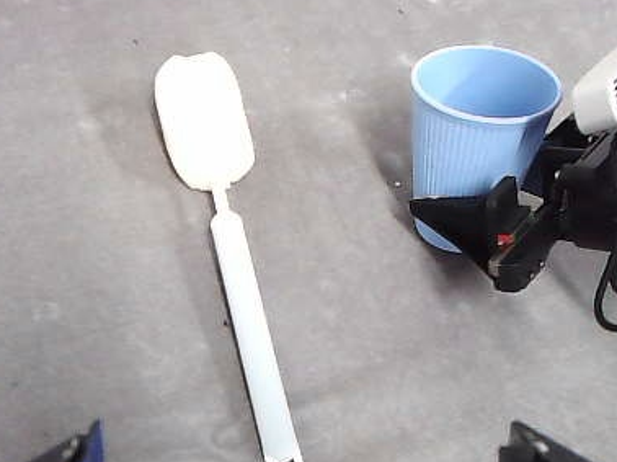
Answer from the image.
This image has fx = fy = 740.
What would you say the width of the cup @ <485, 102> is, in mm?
Something like 73 millimetres.
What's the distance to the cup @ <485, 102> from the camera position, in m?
I'd say 0.455 metres.
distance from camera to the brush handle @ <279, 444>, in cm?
Depth: 39.0 centimetres.
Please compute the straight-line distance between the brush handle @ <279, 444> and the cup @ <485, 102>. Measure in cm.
Close to 24.2 centimetres.
